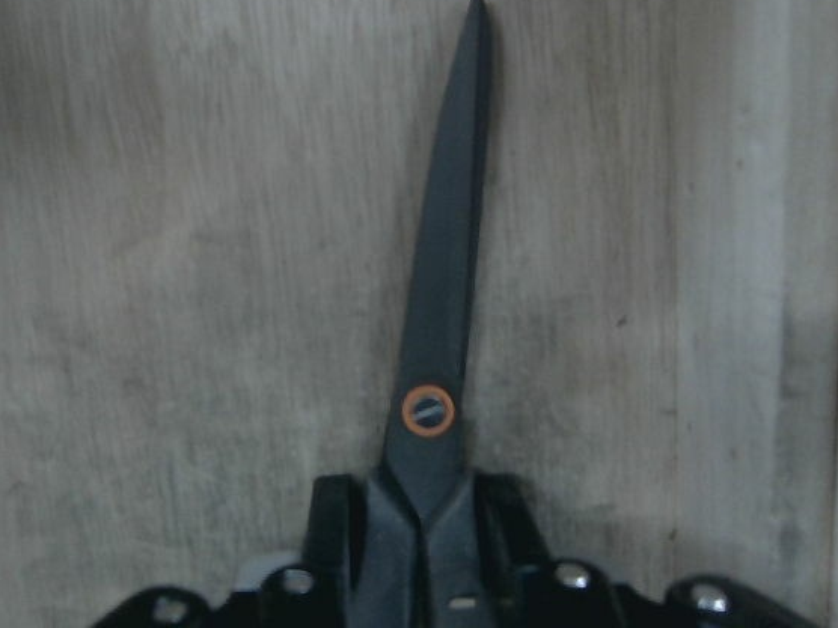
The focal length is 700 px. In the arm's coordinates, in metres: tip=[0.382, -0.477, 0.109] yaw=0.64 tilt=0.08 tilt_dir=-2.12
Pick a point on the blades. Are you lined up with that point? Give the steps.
Blades: pixel (449, 268)
Spot straight below the gripper: (413, 520)
Error right in the picture ≈ 0.009 m
Error up in the picture ≈ 0.061 m
Picture right, in the arm's axes = (cos(yaw), sin(yaw)) = (cos(0.64), sin(0.64)) = (0.802, 0.597)
Picture up, in the arm's axes = (-sin(yaw), cos(yaw)) = (-0.597, 0.802)
Move = error right × picture right + error up × picture up = 0.009 × (0.802, 0.597) + 0.061 × (-0.597, 0.802) = (-0.029, 0.054) m
Goal = tip + move = (0.382, -0.477) + (-0.029, 0.054) = (0.353, -0.423) m
Length of the move = √((-0.029)² + 0.054²) = 0.061 m
Lined up (within 0.02 m)? 0.061 ≥ 0.02, so no
